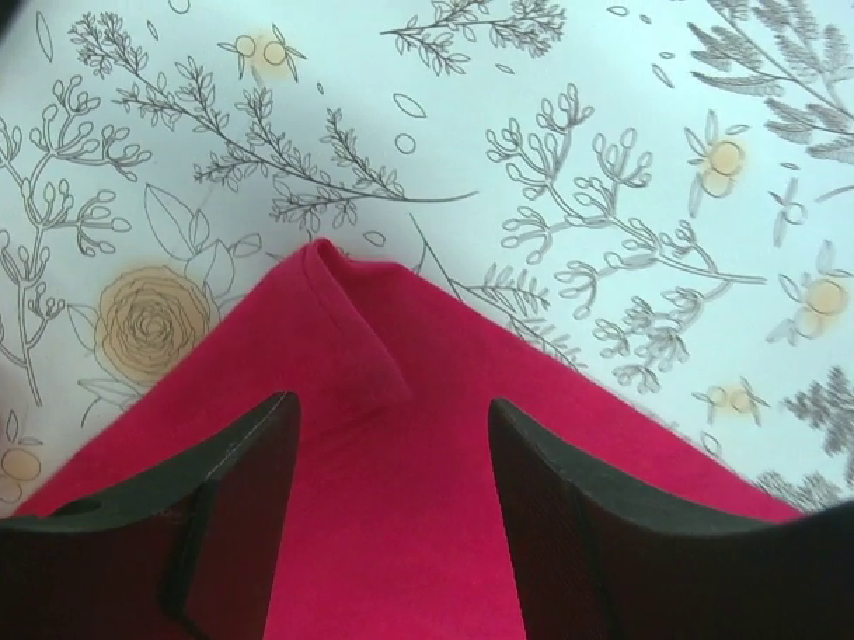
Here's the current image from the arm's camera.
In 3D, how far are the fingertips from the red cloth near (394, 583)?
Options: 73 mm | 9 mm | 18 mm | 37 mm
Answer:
73 mm
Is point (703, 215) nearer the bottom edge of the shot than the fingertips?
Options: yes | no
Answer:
no
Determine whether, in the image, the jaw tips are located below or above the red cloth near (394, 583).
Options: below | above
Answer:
above
